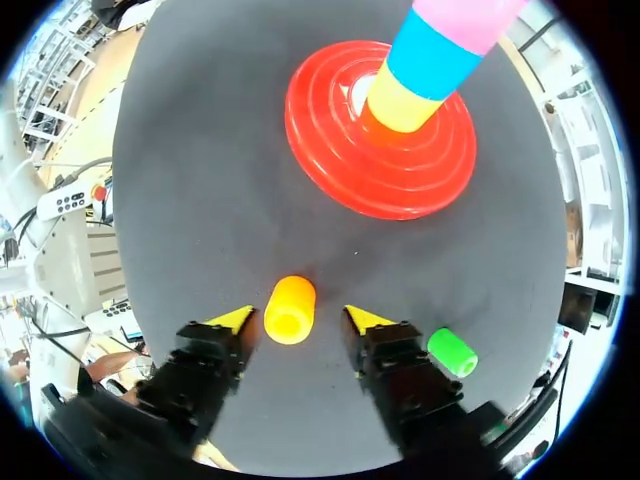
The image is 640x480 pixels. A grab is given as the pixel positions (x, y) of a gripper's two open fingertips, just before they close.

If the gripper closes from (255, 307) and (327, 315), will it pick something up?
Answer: Yes

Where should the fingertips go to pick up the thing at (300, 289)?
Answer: [[256, 293], [327, 312]]

